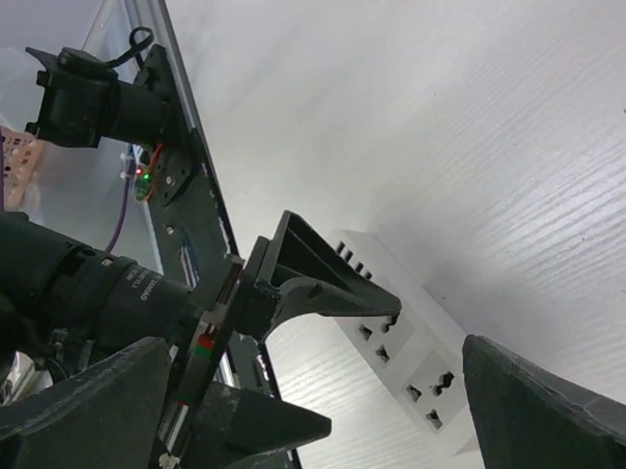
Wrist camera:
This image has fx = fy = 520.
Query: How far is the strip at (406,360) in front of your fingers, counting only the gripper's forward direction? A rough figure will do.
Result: 3in.
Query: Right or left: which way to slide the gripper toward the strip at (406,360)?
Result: Right.
